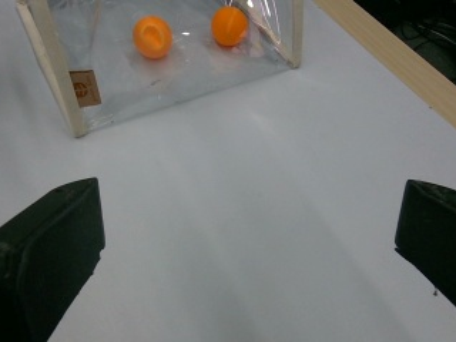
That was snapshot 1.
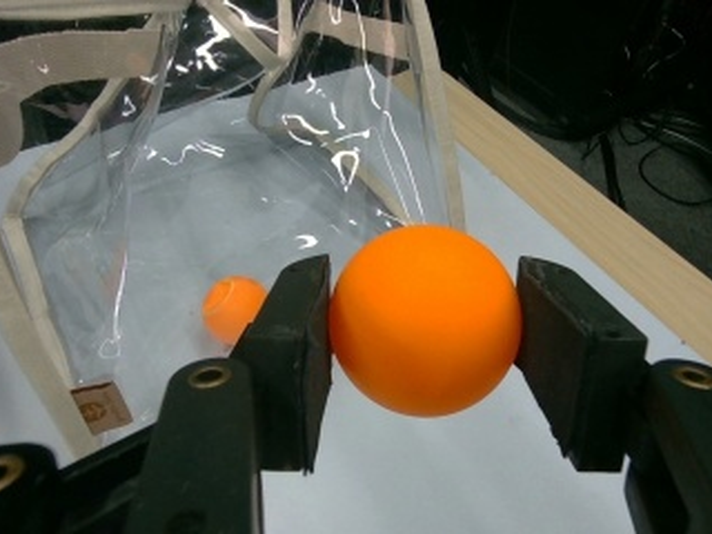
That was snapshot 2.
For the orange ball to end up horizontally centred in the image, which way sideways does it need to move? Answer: right
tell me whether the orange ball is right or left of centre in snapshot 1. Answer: left
